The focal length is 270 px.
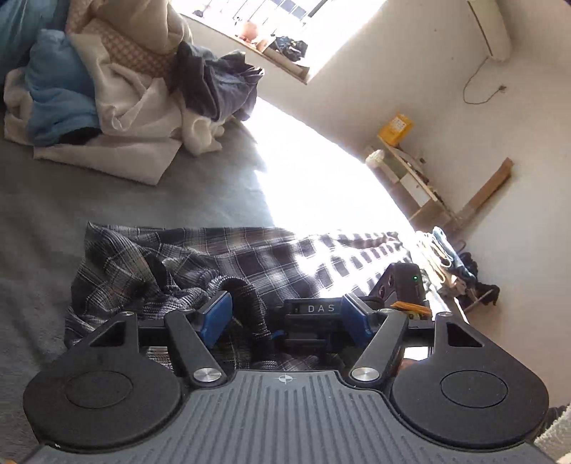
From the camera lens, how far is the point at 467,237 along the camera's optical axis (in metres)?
1.722

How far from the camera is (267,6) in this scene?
63.91 inches

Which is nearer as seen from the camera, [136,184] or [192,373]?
[192,373]

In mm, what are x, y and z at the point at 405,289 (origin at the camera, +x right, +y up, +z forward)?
(117, -54, 242)

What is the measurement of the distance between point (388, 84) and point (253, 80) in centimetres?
165.0

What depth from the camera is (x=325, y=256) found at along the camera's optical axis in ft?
1.500

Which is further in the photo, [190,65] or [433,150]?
[433,150]

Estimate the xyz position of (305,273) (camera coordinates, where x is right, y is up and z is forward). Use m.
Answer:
(0.028, -0.057, 0.390)

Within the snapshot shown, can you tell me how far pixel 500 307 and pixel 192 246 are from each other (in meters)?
2.059

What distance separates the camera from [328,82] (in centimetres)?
162.7

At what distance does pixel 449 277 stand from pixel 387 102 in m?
1.609

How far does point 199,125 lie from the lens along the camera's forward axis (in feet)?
1.246

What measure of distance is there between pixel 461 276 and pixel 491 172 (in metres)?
1.437

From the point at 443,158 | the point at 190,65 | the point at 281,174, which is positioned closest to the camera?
the point at 190,65

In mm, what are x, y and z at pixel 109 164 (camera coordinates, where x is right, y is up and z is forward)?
(-218, 88, 270)

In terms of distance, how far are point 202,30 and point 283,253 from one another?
5.133 feet

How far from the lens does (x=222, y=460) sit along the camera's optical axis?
3.6cm

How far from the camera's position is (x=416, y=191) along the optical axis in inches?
66.59

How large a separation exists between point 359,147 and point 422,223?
0.812 meters

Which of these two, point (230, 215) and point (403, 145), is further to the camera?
point (403, 145)

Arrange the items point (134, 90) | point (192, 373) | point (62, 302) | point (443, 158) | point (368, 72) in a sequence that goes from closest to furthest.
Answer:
point (192, 373) < point (62, 302) < point (134, 90) < point (368, 72) < point (443, 158)

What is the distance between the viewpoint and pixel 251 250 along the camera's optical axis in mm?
345

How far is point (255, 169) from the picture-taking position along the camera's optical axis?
53.1 cm
